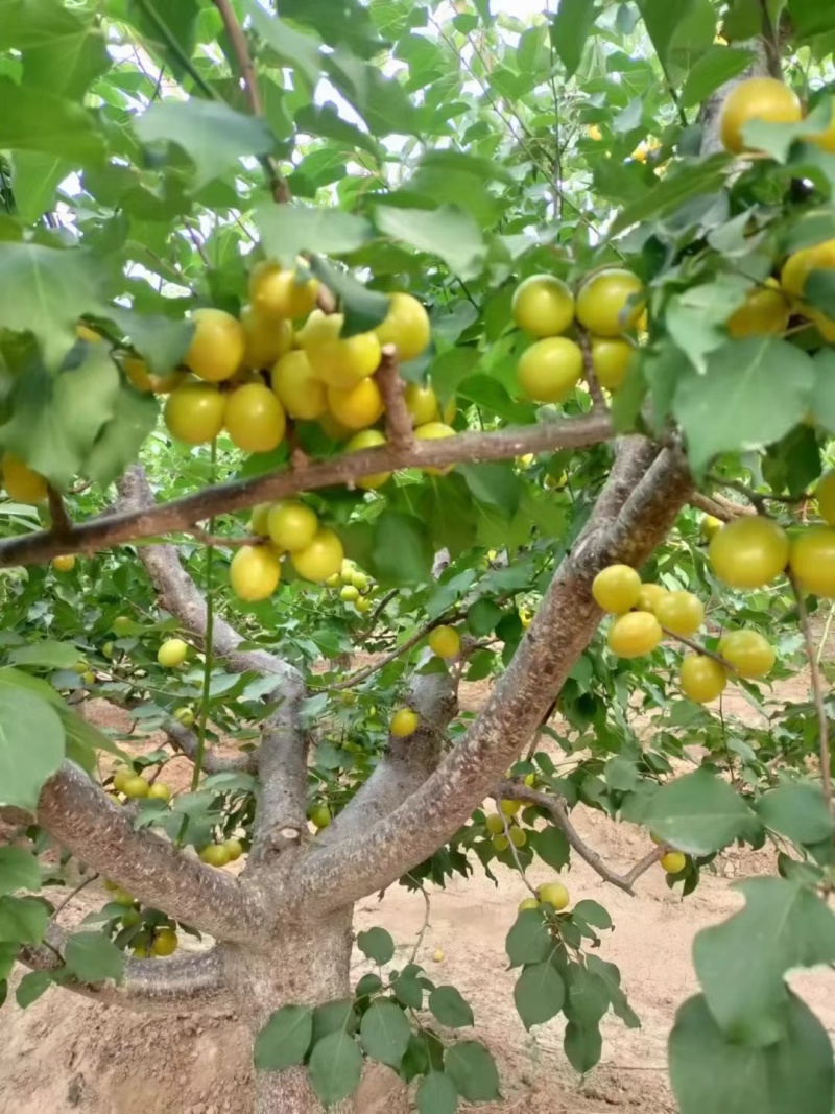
Give me the depth of the cluster of apricots located at (563, 316). (in metres) Use a full sentence.
Seen from the camera, the cluster of apricots located at (563, 316) lies at a depth of 0.548 m.
distance camera the ripe apricot on branch located at (756, 109)
(in metres) Use a full sentence.
The ripe apricot on branch located at (756, 109) has a depth from the camera of 0.487 m.
Tell me how wide the cluster of apricots located at (563, 316) is. (in metres) Use a full sentence.
Measured across, the cluster of apricots located at (563, 316) comes to 0.085 m.
Please estimate the real-world length of the thin twig located at (395, 400), taking its longest visible dimension. (in metres) Use a full sentence.
The physical length of the thin twig located at (395, 400) comes to roughly 0.053 m.
0.03 m: is the green leaf located at (743, 397) wider than that? Write 1 for yes and 0 for no.
1
Measure the straight-line distance from the cluster of apricots located at (563, 316) to the green leaf located at (743, 397). (in metres) Use a full sentence.
The real-world distance between the cluster of apricots located at (563, 316) and the green leaf located at (743, 397) is approximately 0.134 m.
